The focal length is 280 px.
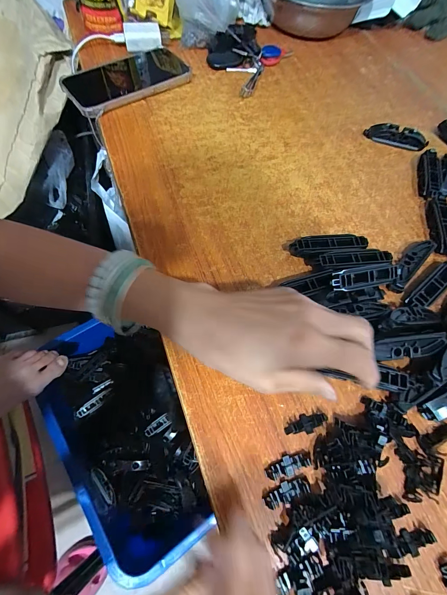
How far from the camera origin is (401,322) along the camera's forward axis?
22.5 cm

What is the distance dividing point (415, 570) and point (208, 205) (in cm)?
34.7

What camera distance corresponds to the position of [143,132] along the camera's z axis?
0.35m

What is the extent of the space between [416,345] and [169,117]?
15.29 inches

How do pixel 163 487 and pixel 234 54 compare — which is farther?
pixel 163 487

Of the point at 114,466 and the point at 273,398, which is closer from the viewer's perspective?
the point at 273,398

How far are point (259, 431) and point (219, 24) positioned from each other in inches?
21.22

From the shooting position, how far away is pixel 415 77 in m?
0.44

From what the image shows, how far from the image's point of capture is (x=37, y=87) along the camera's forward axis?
0.52 m

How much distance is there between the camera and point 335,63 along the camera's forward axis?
0.44 meters

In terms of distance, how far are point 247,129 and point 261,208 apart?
0.449 feet

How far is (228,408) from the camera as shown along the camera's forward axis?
22.2 centimetres

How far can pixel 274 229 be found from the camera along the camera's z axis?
0.989ft

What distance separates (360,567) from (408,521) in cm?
5.1

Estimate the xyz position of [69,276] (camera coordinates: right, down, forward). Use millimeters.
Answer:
(-111, -16, 198)

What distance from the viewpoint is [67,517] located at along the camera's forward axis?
648mm

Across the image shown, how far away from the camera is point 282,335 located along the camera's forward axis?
0.16 metres

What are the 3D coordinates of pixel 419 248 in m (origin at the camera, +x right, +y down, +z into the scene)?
(0.203, -0.051, 0.284)

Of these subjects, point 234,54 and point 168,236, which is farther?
point 234,54

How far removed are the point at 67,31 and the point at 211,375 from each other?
0.74 m

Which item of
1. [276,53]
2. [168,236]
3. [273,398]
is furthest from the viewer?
[276,53]

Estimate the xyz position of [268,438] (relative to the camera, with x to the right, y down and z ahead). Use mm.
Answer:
(36, 110, 215)

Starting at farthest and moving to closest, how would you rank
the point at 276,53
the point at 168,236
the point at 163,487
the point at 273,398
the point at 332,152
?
the point at 163,487 → the point at 276,53 → the point at 332,152 → the point at 168,236 → the point at 273,398
